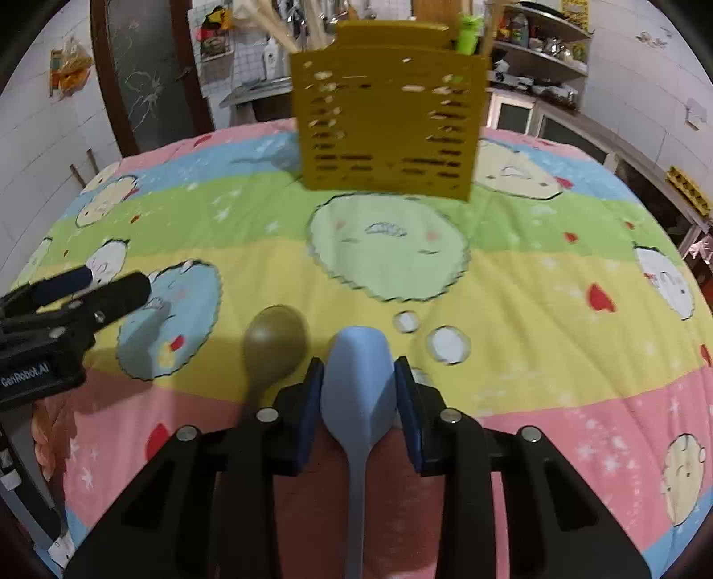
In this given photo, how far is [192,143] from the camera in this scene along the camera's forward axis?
0.37 meters

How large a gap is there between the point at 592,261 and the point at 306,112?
0.854 feet

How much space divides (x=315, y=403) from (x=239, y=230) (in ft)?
0.53

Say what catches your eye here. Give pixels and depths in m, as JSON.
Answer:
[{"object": "blue spoon", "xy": [359, 383], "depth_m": 0.101}, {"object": "yellow utensil holder", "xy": [388, 120], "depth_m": 0.181}, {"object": "olive spoon", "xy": [274, 345], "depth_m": 0.137}]

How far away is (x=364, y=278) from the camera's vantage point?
0.535 ft

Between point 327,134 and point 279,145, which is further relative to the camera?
point 279,145

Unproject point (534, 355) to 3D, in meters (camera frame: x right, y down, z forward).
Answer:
(0.096, 0.034, 0.124)

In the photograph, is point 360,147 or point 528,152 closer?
point 360,147

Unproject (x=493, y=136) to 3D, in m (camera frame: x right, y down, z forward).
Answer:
(0.199, -0.228, 0.317)

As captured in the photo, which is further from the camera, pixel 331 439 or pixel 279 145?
pixel 279 145

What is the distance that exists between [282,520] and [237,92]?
4.344 ft

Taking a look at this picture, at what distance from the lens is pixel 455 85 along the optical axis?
0.15 m

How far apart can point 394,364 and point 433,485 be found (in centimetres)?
5.7

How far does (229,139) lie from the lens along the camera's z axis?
34.6cm

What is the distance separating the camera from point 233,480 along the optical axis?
0.05 meters

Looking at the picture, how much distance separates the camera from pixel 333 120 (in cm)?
18.6

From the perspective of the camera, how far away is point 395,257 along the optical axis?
17.3cm

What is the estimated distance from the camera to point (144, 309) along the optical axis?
0.507ft
